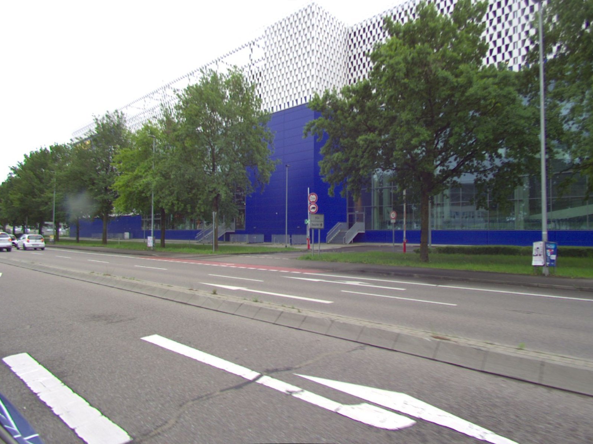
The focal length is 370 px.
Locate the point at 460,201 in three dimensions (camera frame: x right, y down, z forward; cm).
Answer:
(1762, -220, 3989)

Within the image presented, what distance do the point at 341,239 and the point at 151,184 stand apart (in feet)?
77.7

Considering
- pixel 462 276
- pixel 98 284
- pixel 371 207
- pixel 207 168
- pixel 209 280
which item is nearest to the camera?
pixel 98 284

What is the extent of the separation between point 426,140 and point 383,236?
30998mm

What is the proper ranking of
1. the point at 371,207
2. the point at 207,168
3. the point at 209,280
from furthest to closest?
the point at 371,207 > the point at 207,168 > the point at 209,280

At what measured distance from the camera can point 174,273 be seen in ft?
47.9

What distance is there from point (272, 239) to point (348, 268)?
31608 mm

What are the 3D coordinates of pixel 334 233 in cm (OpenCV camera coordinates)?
(491, 140, 4731)

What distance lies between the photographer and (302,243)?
45.1m

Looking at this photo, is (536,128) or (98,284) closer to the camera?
(98,284)

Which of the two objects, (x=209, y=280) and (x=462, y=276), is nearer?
(x=209, y=280)

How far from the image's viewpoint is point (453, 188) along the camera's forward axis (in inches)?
955

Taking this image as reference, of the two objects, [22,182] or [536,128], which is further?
[22,182]

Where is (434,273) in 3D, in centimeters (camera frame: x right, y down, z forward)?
(547, 199, 1463)

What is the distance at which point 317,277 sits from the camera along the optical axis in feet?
45.2

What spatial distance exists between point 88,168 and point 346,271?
43058 millimetres

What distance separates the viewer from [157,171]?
113 ft

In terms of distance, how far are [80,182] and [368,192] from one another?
4104cm

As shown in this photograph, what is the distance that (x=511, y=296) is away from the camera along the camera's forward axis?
9.54 metres

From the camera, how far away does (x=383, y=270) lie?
16.0 meters

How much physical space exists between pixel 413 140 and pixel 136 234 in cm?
6928

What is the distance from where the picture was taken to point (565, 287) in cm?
1133

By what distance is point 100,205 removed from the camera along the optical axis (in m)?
47.2
